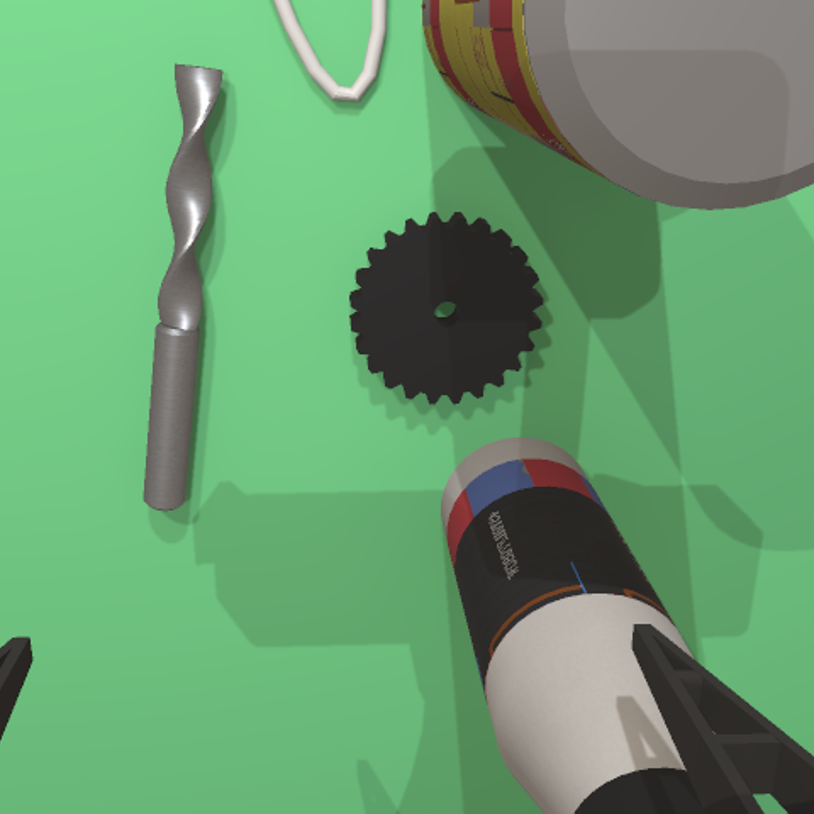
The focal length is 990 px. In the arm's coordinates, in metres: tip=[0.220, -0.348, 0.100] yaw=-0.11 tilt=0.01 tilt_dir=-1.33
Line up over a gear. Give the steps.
Gear: pixel (433, 280)
Where the gripper would land: (326, 383)
Error right in the image: about 0.028 m
Error up in the image: about 0.031 m
Image right, in the arm's axes = (cos(yaw), sin(yaw)) = (cos(-0.11), sin(-0.11)) = (0.994, -0.110)
Image up, in the arm's axes = (-sin(yaw), cos(yaw)) = (0.110, 0.994)
Move = error right * image right + error up * image up = 0.028 * (0.994, -0.110) + 0.031 * (0.110, 0.994) = (0.031, 0.028) m
Goal = tip + move = (0.220, -0.348) + (0.031, 0.028) = (0.251, -0.320) m
Distance to move = sqrt(0.031^2 + 0.028^2) = 0.042 m
Lined up before the move (within 0.02 m)? 0.042 >= 0.02, so no
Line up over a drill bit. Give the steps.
Drill bit: pixel (180, 297)
Where the gripper would land: (326, 383)
Error right in the image: about -0.037 m
Error up in the image: about 0.028 m
Image right, in the arm's axes = (cos(yaw), sin(yaw)) = (cos(-0.11), sin(-0.11)) = (0.994, -0.110)
Image up, in the arm's axes = (-sin(yaw), cos(yaw)) = (0.110, 0.994)
Move = error right * image right + error up * image up = -0.037 * (0.994, -0.110) + 0.028 * (0.110, 0.994) = (-0.034, 0.032) m
Goal = tip + move = (0.220, -0.348) + (-0.034, 0.032) = (0.186, -0.316) m
Distance to move = sqrt((-0.034)^2 + 0.032^2) = 0.047 m
Lined up before the move (within 0.02 m)? 0.047 >= 0.02, so no
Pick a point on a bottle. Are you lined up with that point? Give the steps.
Bottle: pixel (560, 633)
Where the gripper would land: (326, 383)
Error right in the image: about 0.045 m
Error up in the image: about -0.019 m
Image right, in the arm's axes = (cos(yaw), sin(yaw)) = (cos(-0.11), sin(-0.11)) = (0.994, -0.110)
Image up, in the arm's axes = (-sin(yaw), cos(yaw)) = (0.110, 0.994)
Move = error right * image right + error up * image up = 0.045 * (0.994, -0.110) + (-0.019) * (0.110, 0.994) = (0.043, -0.024) m
Goal = tip + move = (0.220, -0.348) + (0.043, -0.024) = (0.263, -0.372) m
Distance to move = sqrt(0.043^2 + (-0.024)^2) = 0.049 m
Lined up (within 0.02 m)? 0.049 >= 0.02, so no
